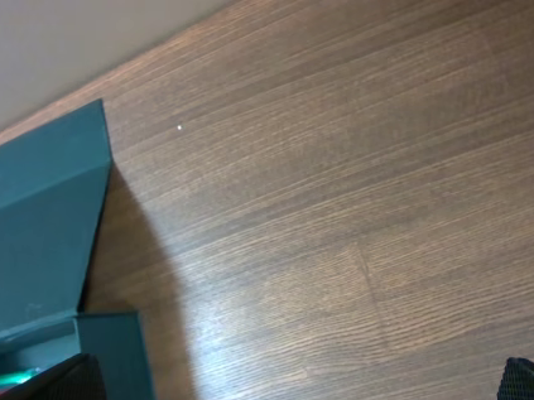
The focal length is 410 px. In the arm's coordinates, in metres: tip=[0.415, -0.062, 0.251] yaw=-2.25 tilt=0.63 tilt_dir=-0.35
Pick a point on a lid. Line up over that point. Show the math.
Lid: at (10, 289)
Where the gripper would land: (376, 316)
Offset right in the picture ~ -0.331 m
Offset up in the picture ~ 0.020 m
Picture right, in the arm's axes = (cos(yaw), sin(yaw)) = (cos(-2.25), sin(-2.25)) = (-0.628, -0.778)
Picture up, in the arm's axes = (-sin(yaw), cos(yaw)) = (0.778, -0.628)
Move = offset right * picture right + offset up * picture up = -0.331 * (-0.628, -0.778) + 0.020 * (0.778, -0.628) = (0.223, 0.245) m
New position = tip + move = (0.415, -0.062) + (0.223, 0.245) = (0.638, 0.183) m
Length of the move = sqrt(0.223**2 + 0.245**2) = 0.331 m
Already lined up (within 0.02 m)? 0.331 >= 0.02, so no
